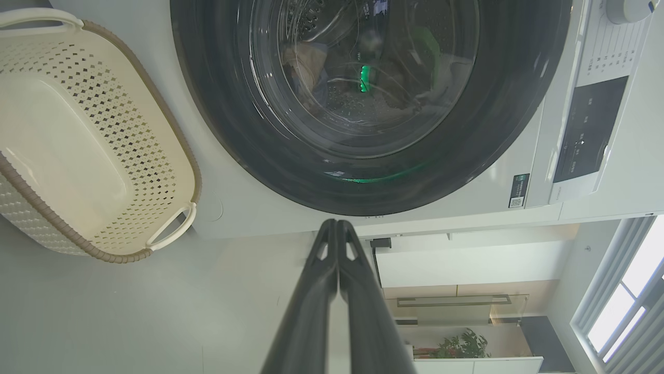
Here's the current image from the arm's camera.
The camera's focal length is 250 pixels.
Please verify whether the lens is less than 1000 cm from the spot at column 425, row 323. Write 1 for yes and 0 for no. 1
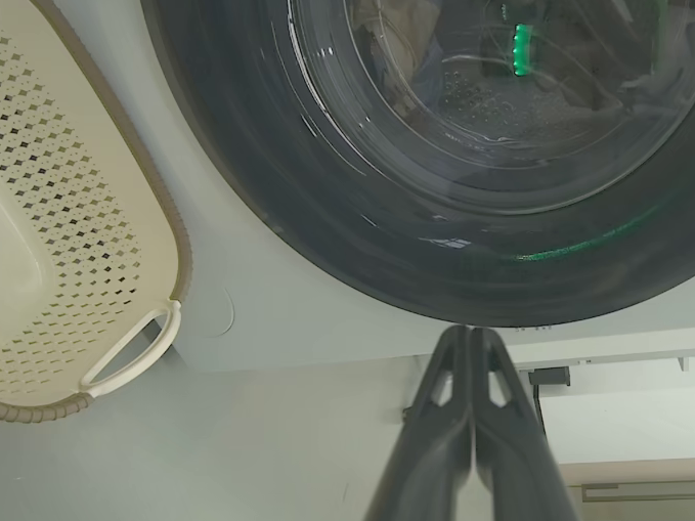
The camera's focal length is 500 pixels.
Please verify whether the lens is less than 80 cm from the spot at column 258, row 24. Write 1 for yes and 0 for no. 1
